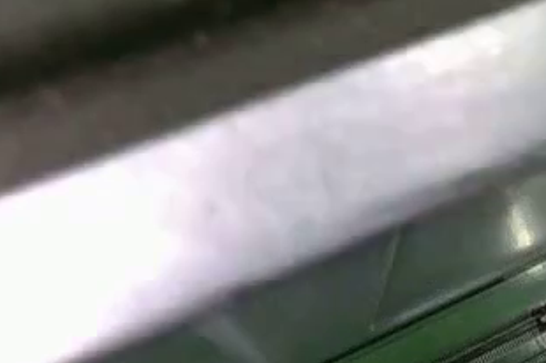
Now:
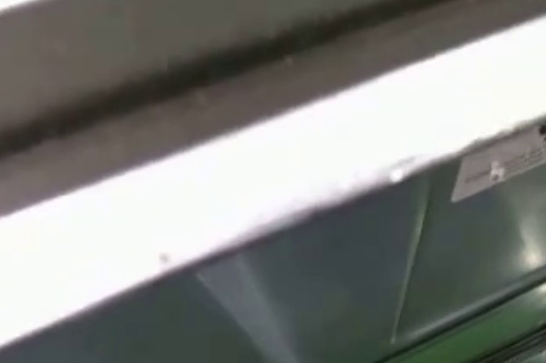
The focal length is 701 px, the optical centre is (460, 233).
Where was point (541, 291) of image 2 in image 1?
[531, 274]
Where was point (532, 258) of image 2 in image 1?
[524, 242]
